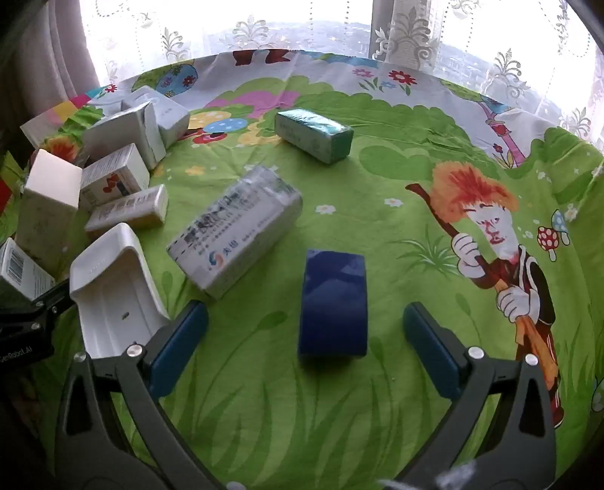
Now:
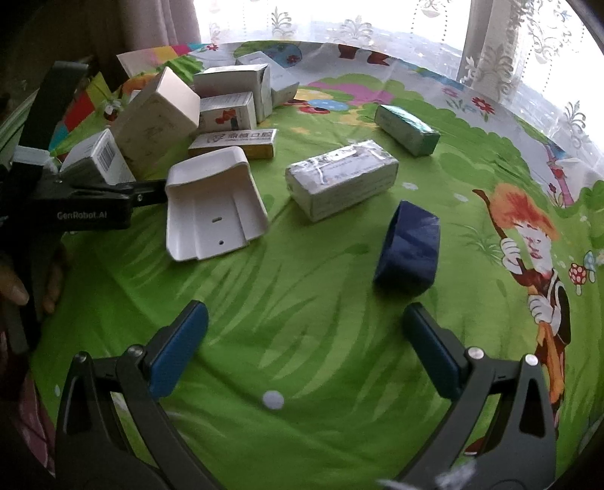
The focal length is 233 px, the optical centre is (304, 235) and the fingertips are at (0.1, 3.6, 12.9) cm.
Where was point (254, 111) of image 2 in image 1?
[141, 164]
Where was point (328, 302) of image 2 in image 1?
[253, 391]
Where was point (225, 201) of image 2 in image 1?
[128, 292]
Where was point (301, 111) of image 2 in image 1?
[196, 143]
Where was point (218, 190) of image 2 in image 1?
[120, 279]
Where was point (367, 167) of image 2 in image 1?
[261, 220]
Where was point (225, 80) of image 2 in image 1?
[112, 131]
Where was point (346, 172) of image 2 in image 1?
[236, 239]
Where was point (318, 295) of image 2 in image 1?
[241, 386]
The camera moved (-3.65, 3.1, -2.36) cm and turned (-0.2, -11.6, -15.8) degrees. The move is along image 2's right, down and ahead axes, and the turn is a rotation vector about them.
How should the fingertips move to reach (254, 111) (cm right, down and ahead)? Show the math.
Match in image 1: (141, 164)
Lens distortion: too large to triangulate
Depth by eye ≈ 21.4 cm
Right of the camera ≈ -5.3 cm
Down from the camera ≈ -13.0 cm
Offset = (right, down, depth) - fingertips = (-5.3, -13.0, 21.4) - (0.1, 3.6, 12.9) = (-5.4, -16.6, 8.5) cm
Between the fingers? no
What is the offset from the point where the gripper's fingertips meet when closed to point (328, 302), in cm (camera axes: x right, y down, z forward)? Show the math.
Match in image 1: (253, 391)
Lens distortion: too large to triangulate
Depth by eye ≈ 11.7 cm
Right of the camera = (x - centre x) × depth / focal length = (328 - 304) × 11.7 / 233 = 1.2 cm
Down from the camera = (y - centre y) × depth / focal length = (302 - 235) × 11.7 / 233 = 3.4 cm
Offset = (right, down, depth) - fingertips = (1.2, 3.4, 11.7) - (0.1, 3.6, 12.9) = (1.1, -0.2, -1.2) cm
Between the fingers? yes
